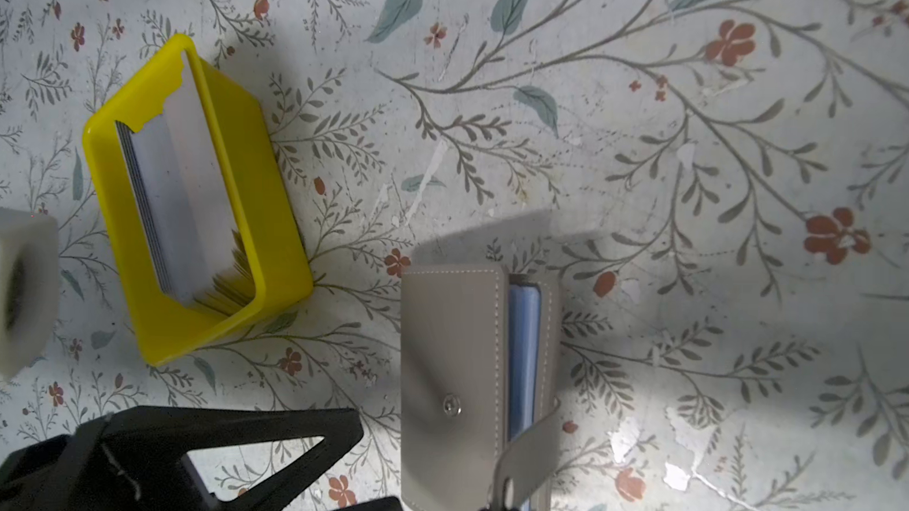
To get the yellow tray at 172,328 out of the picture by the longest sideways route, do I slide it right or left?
right
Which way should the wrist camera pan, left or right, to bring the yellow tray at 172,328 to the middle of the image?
left
